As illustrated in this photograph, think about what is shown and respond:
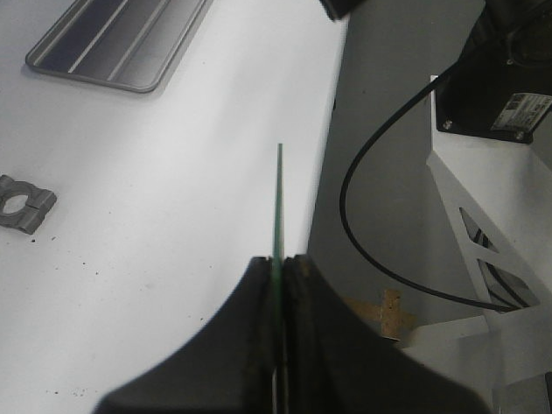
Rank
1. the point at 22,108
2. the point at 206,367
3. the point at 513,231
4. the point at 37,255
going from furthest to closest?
the point at 22,108 > the point at 513,231 > the point at 37,255 > the point at 206,367

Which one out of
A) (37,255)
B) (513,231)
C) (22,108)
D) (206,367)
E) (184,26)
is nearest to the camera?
(206,367)

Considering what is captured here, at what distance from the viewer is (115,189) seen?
1.245 ft

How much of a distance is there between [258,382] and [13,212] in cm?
35.8

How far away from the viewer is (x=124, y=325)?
12.46 inches

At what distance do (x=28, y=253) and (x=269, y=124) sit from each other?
0.783 ft

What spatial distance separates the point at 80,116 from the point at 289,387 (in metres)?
0.400

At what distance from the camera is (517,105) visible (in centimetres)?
39.5

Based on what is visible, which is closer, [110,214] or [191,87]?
[110,214]

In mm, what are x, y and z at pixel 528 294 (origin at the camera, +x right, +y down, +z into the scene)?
(239, 82, 412)

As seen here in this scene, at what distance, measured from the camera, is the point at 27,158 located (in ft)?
1.291

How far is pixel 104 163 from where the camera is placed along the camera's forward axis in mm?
395

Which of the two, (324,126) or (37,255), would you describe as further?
(324,126)

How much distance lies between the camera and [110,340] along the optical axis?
1.020 feet

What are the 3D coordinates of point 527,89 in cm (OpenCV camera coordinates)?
(22.3, -10.4, 37.9)

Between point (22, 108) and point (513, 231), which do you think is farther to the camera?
point (22, 108)

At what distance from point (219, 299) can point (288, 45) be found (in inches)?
12.46

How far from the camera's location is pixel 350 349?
0.243 feet

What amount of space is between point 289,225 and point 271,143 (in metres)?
0.093

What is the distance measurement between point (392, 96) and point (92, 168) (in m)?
1.231

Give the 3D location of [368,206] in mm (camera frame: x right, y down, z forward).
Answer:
(268, -3, 1239)

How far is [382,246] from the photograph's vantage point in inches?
46.17

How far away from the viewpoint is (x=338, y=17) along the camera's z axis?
0.217 m
